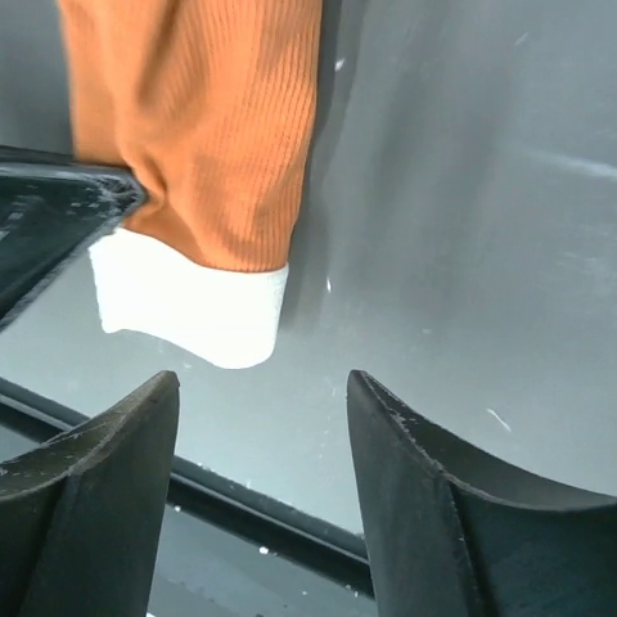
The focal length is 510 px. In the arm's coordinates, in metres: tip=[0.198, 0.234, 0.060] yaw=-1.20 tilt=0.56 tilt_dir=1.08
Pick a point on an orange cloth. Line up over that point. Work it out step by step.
Orange cloth: at (193, 90)
Going straight down, the gripper lands at: (312, 314)
Gap right in the picture ≈ -0.031 m
Gap up in the picture ≈ 0.077 m
Picture right, in the arm's axes = (cos(yaw), sin(yaw)) = (cos(-1.20), sin(-1.20)) = (0.362, -0.932)
Picture up, in the arm's axes = (-sin(yaw), cos(yaw)) = (0.932, 0.362)
Move = gap right × picture right + gap up × picture up = -0.031 × (0.362, -0.932) + 0.077 × (0.932, 0.362) = (0.061, 0.057) m
Goal = tip + move = (0.198, 0.234) + (0.061, 0.057) = (0.259, 0.291) m
Distance to move = √(0.061² + 0.057²) = 0.083 m
Lined up before moving (within 0.02 m)? 0.083 ≥ 0.02, so no
